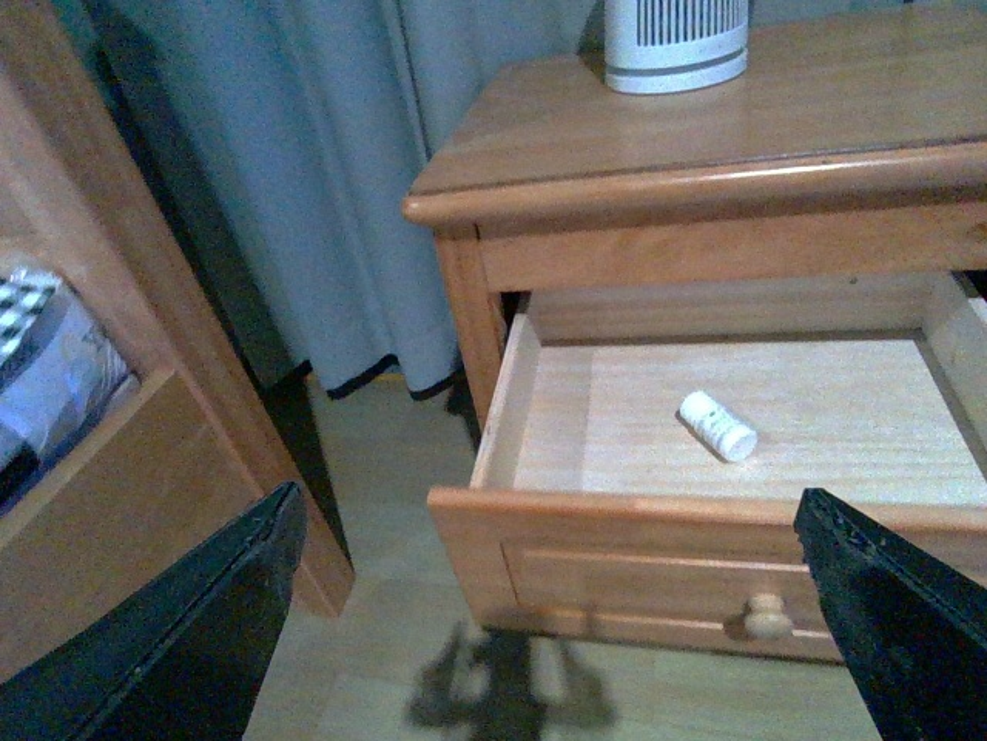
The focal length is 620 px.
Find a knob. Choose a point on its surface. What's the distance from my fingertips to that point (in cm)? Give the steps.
Where the fingertips would meet: pixel (547, 509), depth ≈ 10.2 cm
Knob: pixel (765, 621), depth ≈ 32.6 cm
Forward = object depth − fingertip depth = 32.6 − 10.2 = 22.4 cm
Right of the fingertips ≈ 13.7 cm
Down from the fingertips ≈ 10.8 cm
Straight-line distance = √(forward² + right² + down²) = √(22.4² + 13.7² + 10.8²) = 28.4 cm
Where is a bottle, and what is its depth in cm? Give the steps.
Position in the image: (711, 420)
Edges: (686, 397), (748, 453)
Size in pixels = √((748 − 686)² + (453 − 397)²) = 84 px
Actual size ≈ 6.2 cm
Distance = focal length × actual size / size in pixels = 620 × 6.2 / 84 = 45.8 cm
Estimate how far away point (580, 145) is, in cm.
45.4
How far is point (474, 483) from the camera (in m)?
0.378
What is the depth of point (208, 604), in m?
0.073
